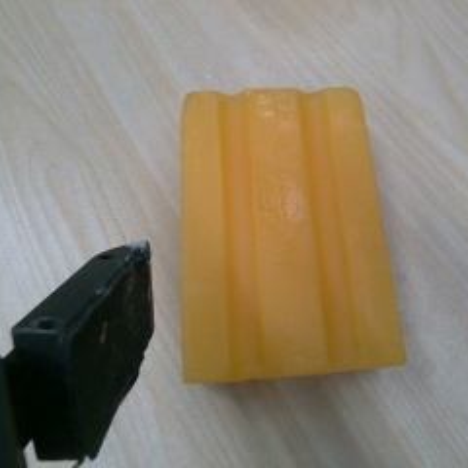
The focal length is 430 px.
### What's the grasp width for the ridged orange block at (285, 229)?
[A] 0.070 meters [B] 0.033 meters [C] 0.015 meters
A

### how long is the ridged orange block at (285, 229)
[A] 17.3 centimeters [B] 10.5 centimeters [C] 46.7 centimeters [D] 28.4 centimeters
B

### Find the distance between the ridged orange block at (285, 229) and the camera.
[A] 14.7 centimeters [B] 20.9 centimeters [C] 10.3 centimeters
A

